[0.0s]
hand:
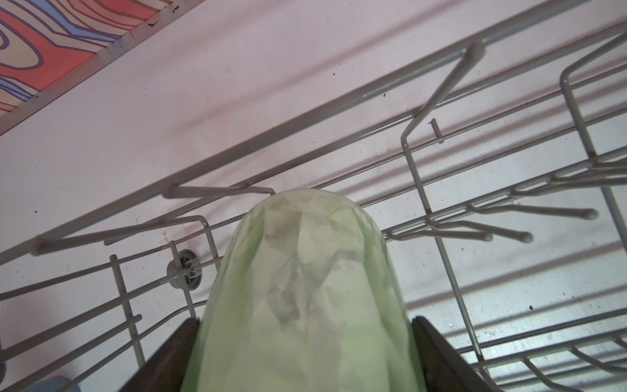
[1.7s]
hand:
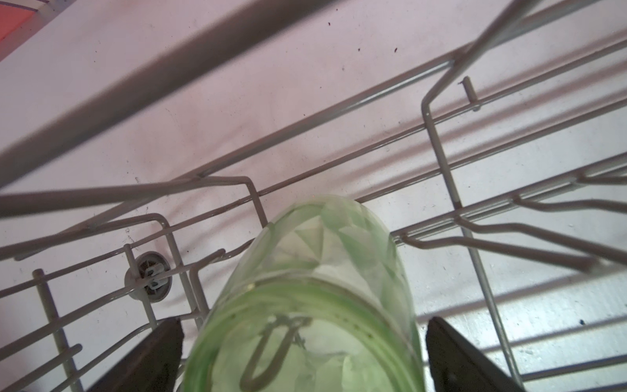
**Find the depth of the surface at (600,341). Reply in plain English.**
From where the picture was taken, the surface at (600,341) is about 17.4cm away.

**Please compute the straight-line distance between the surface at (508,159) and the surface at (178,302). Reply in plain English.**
The distance from the surface at (508,159) to the surface at (178,302) is 27.1cm.

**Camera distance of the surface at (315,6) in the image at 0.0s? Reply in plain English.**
The surface at (315,6) in the image at 0.0s has a depth from the camera of 25.3cm.

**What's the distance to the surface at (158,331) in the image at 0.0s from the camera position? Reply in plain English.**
The z-distance from the camera to the surface at (158,331) in the image at 0.0s is 28.1cm.

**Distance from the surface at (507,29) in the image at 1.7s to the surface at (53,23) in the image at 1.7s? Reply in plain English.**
Taking depth into account, the surface at (53,23) in the image at 1.7s and the surface at (507,29) in the image at 1.7s are 35.6cm apart.

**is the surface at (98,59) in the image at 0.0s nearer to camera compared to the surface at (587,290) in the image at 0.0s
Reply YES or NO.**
NO.

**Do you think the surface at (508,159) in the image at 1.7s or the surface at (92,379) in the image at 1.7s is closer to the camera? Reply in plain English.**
Of the surface at (508,159) in the image at 1.7s and the surface at (92,379) in the image at 1.7s, the camera is closer to the surface at (508,159) in the image at 1.7s.

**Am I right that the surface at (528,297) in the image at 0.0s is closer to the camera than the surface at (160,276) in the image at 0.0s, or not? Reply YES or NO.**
YES.

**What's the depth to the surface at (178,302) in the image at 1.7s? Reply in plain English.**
From where the picture was taken, the surface at (178,302) in the image at 1.7s is about 22.6cm away.

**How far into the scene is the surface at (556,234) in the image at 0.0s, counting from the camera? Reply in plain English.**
Looking through the camera, the surface at (556,234) in the image at 0.0s is about 21.6cm away.

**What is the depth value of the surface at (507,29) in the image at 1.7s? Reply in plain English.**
The surface at (507,29) in the image at 1.7s sits 6.5cm from the camera.

